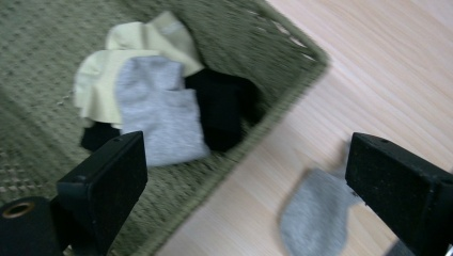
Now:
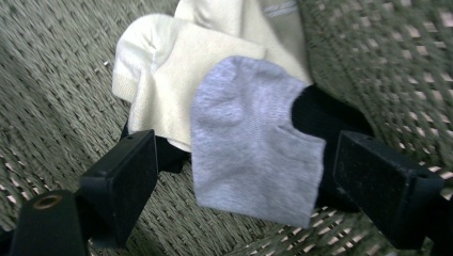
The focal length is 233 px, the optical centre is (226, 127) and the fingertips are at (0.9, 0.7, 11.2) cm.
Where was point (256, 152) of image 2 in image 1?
[161, 112]
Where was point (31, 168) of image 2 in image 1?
[28, 173]
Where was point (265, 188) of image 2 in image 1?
[173, 135]
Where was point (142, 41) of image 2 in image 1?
[89, 69]
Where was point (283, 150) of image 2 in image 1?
[172, 103]
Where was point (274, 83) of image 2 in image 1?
[163, 68]
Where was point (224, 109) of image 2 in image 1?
[133, 89]
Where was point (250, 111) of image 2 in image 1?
[152, 88]
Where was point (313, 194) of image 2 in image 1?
[197, 126]
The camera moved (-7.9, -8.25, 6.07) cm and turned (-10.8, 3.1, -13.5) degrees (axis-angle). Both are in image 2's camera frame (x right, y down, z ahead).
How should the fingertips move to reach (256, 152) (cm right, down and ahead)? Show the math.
Same point in image 1: (161, 112)
Lens distortion: small
Corrected for the turn = (161, 112) rotated by (10.8, -3.1, 13.5) degrees = (156, 49)
Disparity in y = 49 − 152 = -103 px
Pixels from centre = 49 − 127 = -78 px
Depth = (focal length × move down − pixels from centre × move ahead) ÷ disparity = (233 × (-8.25) − (-78) × 6.07) ÷ (-103) = (-1922.25 − (-473.46)) ÷ (-103) = -1448.79 ÷ (-103) = 14.1 cm
Right of the camera = (x − centre x) × depth ÷ focal length = (256 − 226) × 14.1 ÷ 233 = 1.8 cm
Down from the camera = (y − centre y) × depth ÷ focal length = (152 − 127) × 14.1 ÷ 233 = 1.5 cm
From the fingertips = (right, down, depth) − fingertips = (1.8, 1.5, 14.1) − (0.9, 0.7, 11.2) = (0.9, 0.8, 2.9) cm
If I closed now, would that point be between the fingertips? no
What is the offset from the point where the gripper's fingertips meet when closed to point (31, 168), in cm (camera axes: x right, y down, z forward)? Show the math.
Same point in image 1: (28, 173)
Lens distortion: small
Corrected for the turn = (28, 173) rotated by (10.8, -3.1, 13.5) degrees = (5, 79)
Disparity in y = 79 − 168 = -89 px
Pixels from centre = 79 − 127 = -48 px
Depth = (focal length × move down − pixels from centre × move ahead) ÷ disparity = (233 × (-8.25) − (-48) × 6.07) ÷ (-89) = (-1922.25 − (-291.36)) ÷ (-89) = -1630.89 ÷ (-89) = 18.3 cm
Right of the camera ≈ -15.5 cm
Down from the camera ≈ 3.2 cm
From the fingertips = (right, down, depth) − fingertips = (-15.5, 3.2, 18.3) − (0.9, 0.7, 11.2) = (-16.4, 2.5, 7.1) cm
If I closed now, would that point be between the fingertips? no
